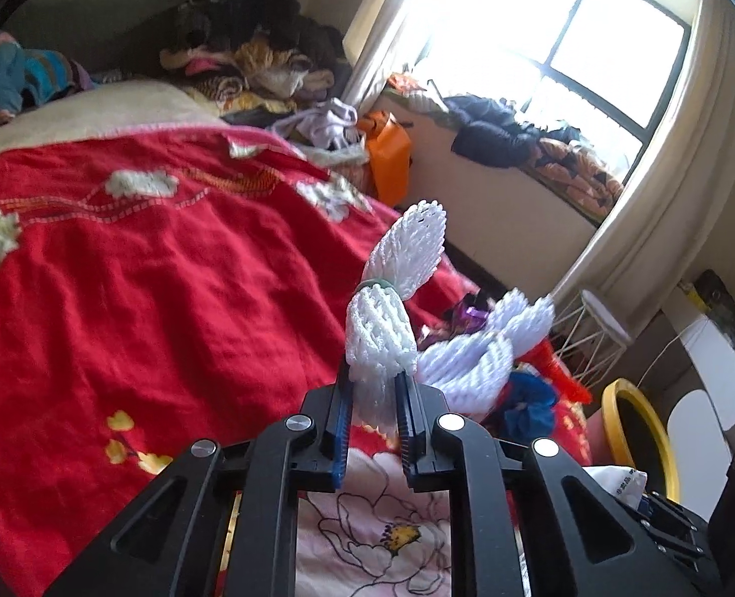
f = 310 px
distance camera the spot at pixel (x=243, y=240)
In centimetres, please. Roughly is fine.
29
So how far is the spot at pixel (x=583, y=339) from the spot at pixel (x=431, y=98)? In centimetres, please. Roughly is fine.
143
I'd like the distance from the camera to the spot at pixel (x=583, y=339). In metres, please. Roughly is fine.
1.05
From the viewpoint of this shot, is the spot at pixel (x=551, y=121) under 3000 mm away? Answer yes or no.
yes
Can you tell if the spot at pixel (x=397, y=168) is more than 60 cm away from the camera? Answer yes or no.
yes
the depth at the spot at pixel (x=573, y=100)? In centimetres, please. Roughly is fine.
142
